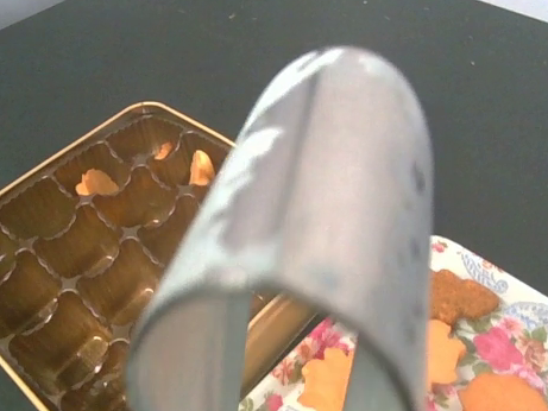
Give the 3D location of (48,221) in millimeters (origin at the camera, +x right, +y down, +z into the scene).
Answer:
(-145, 10, 322)

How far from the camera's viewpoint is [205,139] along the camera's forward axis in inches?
13.17

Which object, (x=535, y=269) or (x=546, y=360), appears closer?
(x=546, y=360)

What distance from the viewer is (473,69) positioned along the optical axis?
1.546 ft

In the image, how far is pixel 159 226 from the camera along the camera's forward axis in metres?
0.30

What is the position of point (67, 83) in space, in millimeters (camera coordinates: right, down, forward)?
(-196, -116, 480)

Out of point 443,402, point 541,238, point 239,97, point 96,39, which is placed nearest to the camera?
point 443,402

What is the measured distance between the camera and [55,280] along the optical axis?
0.29m

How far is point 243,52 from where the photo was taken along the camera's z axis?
0.50 m

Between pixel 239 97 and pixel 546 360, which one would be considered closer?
pixel 546 360

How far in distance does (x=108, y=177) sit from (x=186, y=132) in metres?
0.06

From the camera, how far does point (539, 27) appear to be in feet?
1.70

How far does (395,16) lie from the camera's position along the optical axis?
543mm

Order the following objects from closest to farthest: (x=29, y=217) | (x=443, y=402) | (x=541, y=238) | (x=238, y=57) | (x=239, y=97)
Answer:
1. (x=443, y=402)
2. (x=29, y=217)
3. (x=541, y=238)
4. (x=239, y=97)
5. (x=238, y=57)

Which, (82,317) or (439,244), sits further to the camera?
(439,244)

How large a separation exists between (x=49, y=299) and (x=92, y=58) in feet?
0.98

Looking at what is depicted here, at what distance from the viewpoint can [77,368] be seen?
10.89 inches

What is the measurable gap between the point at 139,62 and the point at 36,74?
0.10m

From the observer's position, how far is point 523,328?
293 millimetres

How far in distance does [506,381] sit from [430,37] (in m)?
0.36

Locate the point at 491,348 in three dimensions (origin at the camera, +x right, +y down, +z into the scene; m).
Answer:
(0.119, 0.078, 0.285)

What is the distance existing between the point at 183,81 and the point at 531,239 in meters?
0.32
